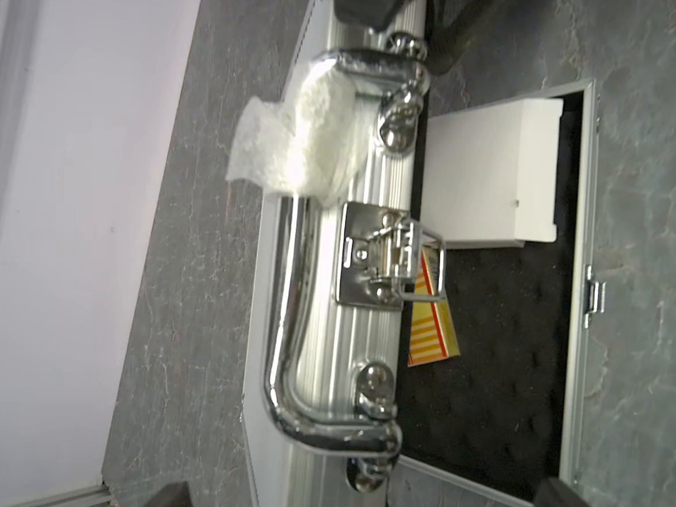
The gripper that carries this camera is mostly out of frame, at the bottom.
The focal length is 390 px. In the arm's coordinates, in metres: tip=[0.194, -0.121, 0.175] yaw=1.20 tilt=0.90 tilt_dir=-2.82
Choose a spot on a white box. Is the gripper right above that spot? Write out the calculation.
White box: pixel (492, 166)
Where the gripper would land: (383, 491)
Gap right in the picture: about 0.005 m
Gap up in the picture: about 0.122 m
Picture right, in the arm's axes = (cos(yaw), sin(yaw)) = (cos(1.20), sin(1.20)) = (0.362, 0.932)
Picture up, in the arm's axes = (-sin(yaw), cos(yaw)) = (-0.932, 0.362)
Move = gap right * picture right + gap up * picture up = 0.005 * (0.362, 0.932) + 0.122 * (-0.932, 0.362) = (-0.112, 0.049) m
New position = tip + move = (0.194, -0.121) + (-0.112, 0.049) = (0.082, -0.072) m
Distance to move = sqrt((-0.112)^2 + 0.049^2) = 0.122 m
Lined up (within 0.02 m)? 0.122 >= 0.02, so no
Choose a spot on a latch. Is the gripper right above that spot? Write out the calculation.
Latch: pixel (386, 260)
Where the gripper would land: (383, 491)
Gap right in the picture: about 0.008 m
Gap up in the picture: about 0.058 m
Picture right, in the arm's axes = (cos(yaw), sin(yaw)) = (cos(1.20), sin(1.20)) = (0.362, 0.932)
Picture up, in the arm's axes = (-sin(yaw), cos(yaw)) = (-0.932, 0.362)
Move = gap right * picture right + gap up * picture up = 0.008 * (0.362, 0.932) + 0.058 * (-0.932, 0.362) = (-0.051, 0.028) m
New position = tip + move = (0.194, -0.121) + (-0.051, 0.028) = (0.143, -0.093) m
Distance to move = sqrt((-0.051)^2 + 0.028^2) = 0.058 m
Lined up (within 0.02 m)? 0.058 >= 0.02, so no
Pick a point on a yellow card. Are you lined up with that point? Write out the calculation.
Yellow card: pixel (434, 334)
Where the gripper would land: (383, 491)
Gap right in the picture: about -0.049 m, after correcting for the viewing angle (in raw pixels, the point is right of the landing spot)
Gap up in the picture: about 0.047 m
Picture right, in the arm's axes = (cos(yaw), sin(yaw)) = (cos(1.20), sin(1.20)) = (0.362, 0.932)
Picture up, in the arm's axes = (-sin(yaw), cos(yaw)) = (-0.932, 0.362)
Move = gap right * picture right + gap up * picture up = -0.049 * (0.362, 0.932) + 0.047 * (-0.932, 0.362) = (-0.062, -0.029) m
New position = tip + move = (0.194, -0.121) + (-0.062, -0.029) = (0.132, -0.150) m
Distance to move = sqrt((-0.062)^2 + (-0.029)^2) = 0.068 m
Lined up (within 0.02 m)? 0.068 >= 0.02, so no
